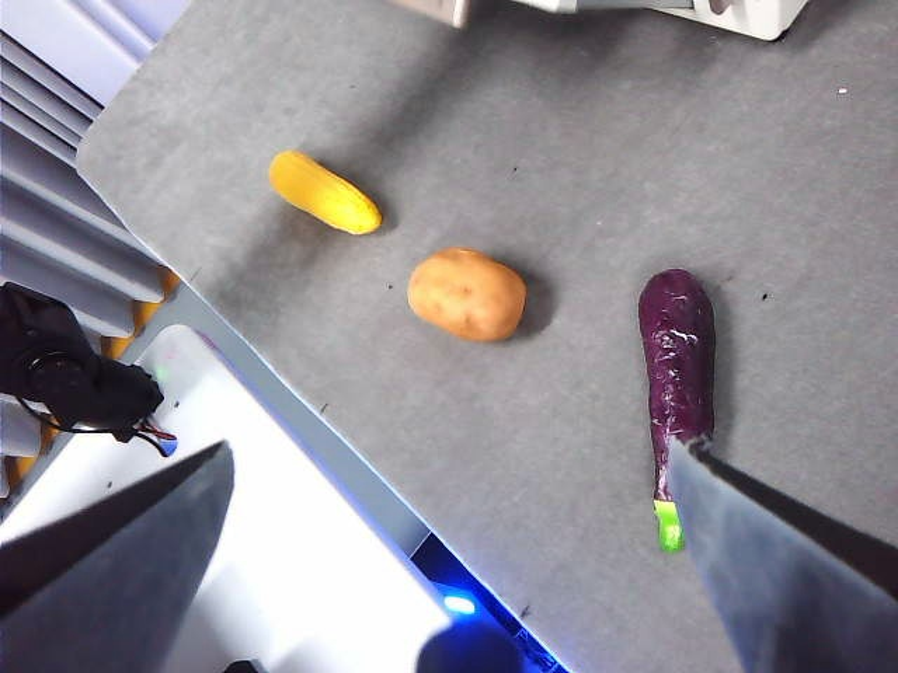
> Please report the distance between the fingertips and the potato at pixel [466, 293]. Give it in cm. Reply in plain English.
Roughly 30.1 cm.
> Please report the distance between the fingertips and the eggplant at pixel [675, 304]. Give it in cm. Reply in plain English.
Roughly 28.8 cm.
